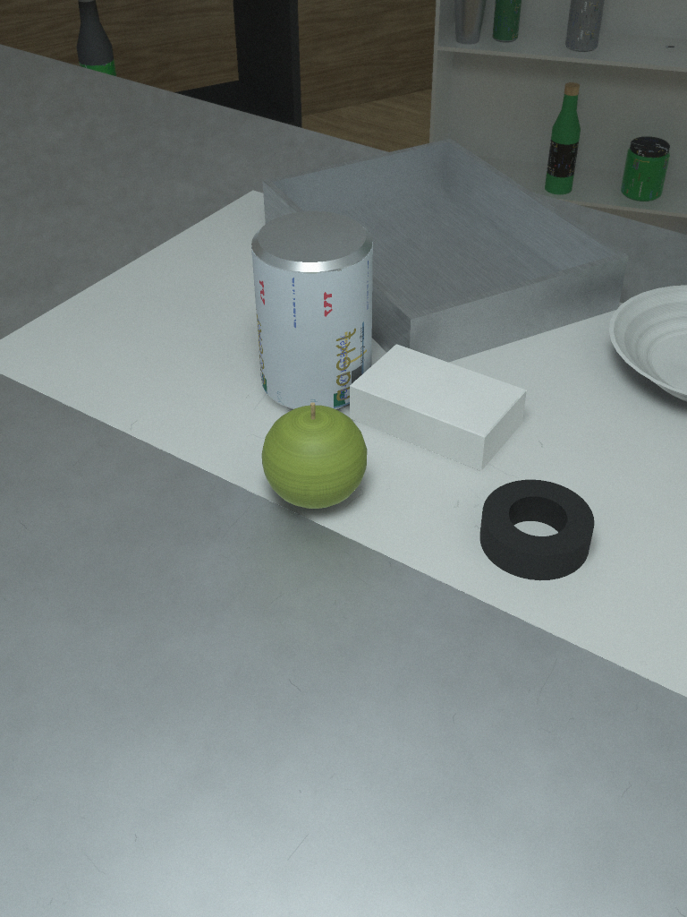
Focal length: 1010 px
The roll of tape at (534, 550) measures 5.9 centimeters across.
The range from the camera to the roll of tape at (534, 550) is 53.4 centimeters.
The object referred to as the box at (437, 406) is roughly 10.1 centimeters long.
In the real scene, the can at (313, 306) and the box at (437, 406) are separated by 9.7 centimeters, point to point.
